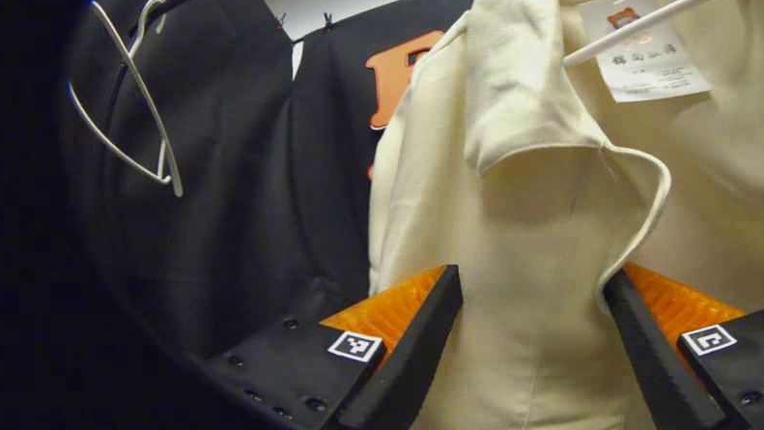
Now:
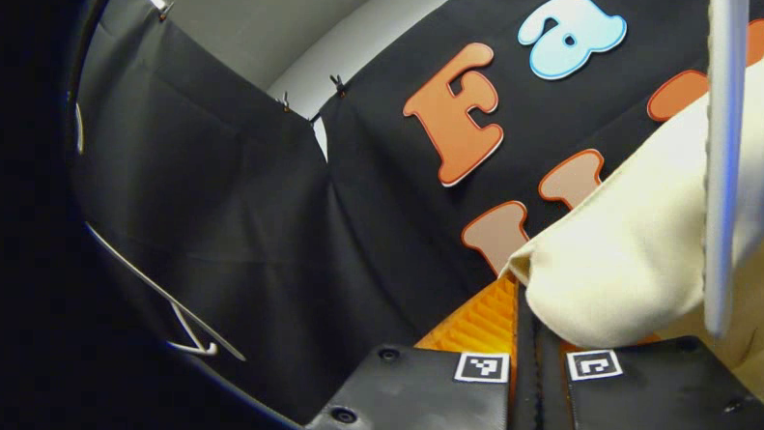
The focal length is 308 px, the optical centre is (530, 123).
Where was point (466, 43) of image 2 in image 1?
[436, 29]
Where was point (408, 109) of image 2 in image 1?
[370, 62]
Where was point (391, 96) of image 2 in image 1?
[363, 47]
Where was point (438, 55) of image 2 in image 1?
[412, 30]
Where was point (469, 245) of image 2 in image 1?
[369, 177]
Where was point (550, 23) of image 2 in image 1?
hidden
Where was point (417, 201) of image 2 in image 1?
[347, 133]
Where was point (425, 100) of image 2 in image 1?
[386, 60]
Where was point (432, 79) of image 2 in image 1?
[398, 46]
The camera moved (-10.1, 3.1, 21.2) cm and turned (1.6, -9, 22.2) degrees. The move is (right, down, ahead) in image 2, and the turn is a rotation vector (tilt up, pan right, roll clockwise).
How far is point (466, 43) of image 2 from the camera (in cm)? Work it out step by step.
Same point in image 1: (436, 29)
Lens distortion: too large to triangulate
Depth by eye ≈ 80.9 cm
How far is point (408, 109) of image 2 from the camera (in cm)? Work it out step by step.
Same point in image 1: (370, 62)
Lens distortion: too large to triangulate
Depth by eye ≈ 78.5 cm
